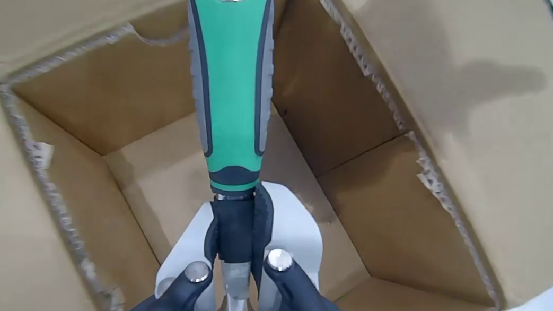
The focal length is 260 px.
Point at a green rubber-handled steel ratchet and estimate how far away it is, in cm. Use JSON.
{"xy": [229, 19], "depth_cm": 7.7}
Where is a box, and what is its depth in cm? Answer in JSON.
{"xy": [432, 120], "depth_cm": 17.0}
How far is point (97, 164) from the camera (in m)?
0.26
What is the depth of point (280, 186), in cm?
11.5
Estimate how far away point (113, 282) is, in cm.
16.7
